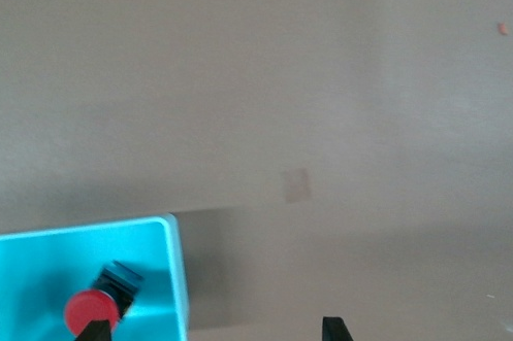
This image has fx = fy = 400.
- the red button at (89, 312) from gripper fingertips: 6.4 in
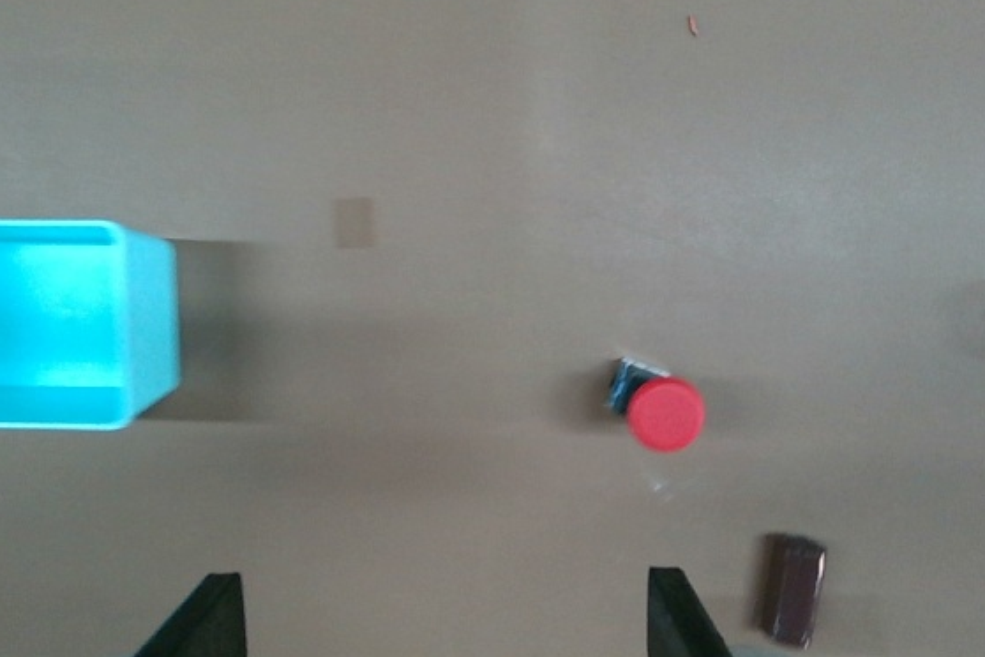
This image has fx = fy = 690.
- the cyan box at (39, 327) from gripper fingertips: 14.8 in
